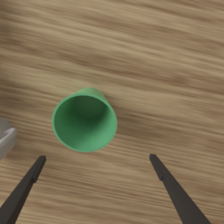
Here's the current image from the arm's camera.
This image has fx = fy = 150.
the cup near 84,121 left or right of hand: left
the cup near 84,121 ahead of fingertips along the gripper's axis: 163 millimetres
